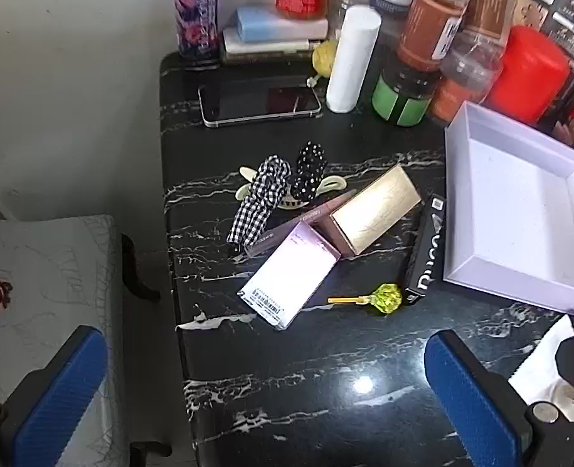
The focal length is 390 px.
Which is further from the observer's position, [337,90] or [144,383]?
[144,383]

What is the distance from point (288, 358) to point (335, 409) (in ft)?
0.20

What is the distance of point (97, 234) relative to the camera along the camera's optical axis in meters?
0.66

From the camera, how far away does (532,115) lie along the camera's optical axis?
43.5 centimetres

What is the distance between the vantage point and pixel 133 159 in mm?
693

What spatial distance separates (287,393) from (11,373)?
0.52 m

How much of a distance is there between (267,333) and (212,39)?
0.38 metres

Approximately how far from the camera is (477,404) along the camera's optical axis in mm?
82

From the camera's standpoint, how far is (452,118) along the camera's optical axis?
1.508 ft

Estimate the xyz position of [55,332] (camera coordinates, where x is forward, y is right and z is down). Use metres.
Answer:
(0.556, -0.391, 0.175)

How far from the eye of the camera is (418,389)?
0.32 meters

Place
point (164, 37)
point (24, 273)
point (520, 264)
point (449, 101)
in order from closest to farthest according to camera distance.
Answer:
1. point (520, 264)
2. point (449, 101)
3. point (164, 37)
4. point (24, 273)

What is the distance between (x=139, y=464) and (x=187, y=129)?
59.6 centimetres

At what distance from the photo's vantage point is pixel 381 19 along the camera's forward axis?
1.213 feet

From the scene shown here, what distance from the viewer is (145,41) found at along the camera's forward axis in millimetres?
480

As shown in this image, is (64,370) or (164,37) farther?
(164,37)

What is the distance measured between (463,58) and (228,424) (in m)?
0.46

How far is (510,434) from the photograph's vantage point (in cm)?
6.6

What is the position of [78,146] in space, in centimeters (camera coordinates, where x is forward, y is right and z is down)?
(62.4, -38.5, -15.9)

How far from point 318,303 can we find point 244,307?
0.221ft

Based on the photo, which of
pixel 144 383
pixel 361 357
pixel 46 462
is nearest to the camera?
pixel 46 462

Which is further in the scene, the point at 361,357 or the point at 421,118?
the point at 421,118

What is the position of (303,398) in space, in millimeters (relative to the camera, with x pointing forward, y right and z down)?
(306, 15, 140)
